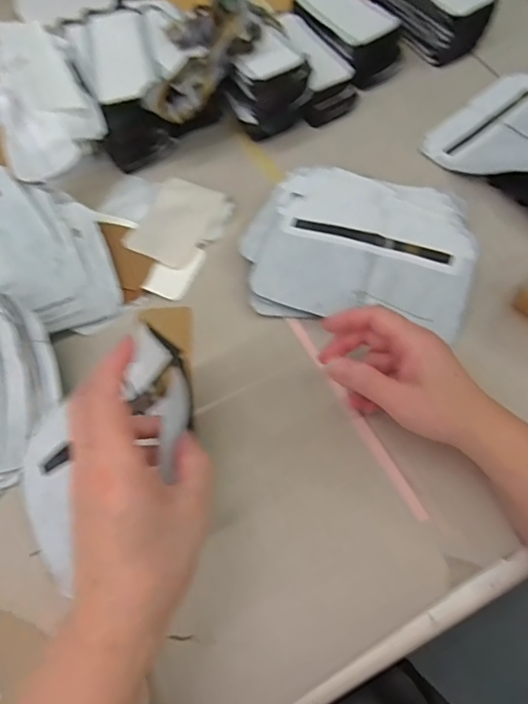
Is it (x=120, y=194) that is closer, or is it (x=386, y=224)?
(x=386, y=224)

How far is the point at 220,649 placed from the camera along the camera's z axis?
1.102 feet

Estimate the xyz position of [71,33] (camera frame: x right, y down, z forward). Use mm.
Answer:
(-220, -363, 516)

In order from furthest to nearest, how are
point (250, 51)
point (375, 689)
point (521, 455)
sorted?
point (250, 51) > point (375, 689) > point (521, 455)

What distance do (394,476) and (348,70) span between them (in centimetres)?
45.9

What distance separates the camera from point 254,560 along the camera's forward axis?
0.360 m

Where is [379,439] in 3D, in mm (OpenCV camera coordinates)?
(94, 70, 387)

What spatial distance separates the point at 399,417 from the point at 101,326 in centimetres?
27.7

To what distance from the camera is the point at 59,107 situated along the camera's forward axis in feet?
1.442

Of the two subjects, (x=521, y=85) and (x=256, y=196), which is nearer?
(x=256, y=196)

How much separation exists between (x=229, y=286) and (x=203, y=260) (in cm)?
4.3

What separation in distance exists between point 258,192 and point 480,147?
0.861 feet

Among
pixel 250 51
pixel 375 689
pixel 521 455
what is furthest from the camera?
pixel 250 51

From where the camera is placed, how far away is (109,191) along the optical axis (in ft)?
1.715

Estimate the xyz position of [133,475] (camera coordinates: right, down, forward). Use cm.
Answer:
(-6.6, 6.2, 23.9)

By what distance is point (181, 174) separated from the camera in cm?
53.7

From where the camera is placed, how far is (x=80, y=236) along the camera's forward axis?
0.453m

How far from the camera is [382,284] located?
0.434 metres

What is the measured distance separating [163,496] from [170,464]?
3.9 cm

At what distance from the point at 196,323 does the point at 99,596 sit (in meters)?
0.258

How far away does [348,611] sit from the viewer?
0.344m

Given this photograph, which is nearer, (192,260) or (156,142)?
(192,260)

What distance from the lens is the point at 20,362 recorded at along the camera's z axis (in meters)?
0.377
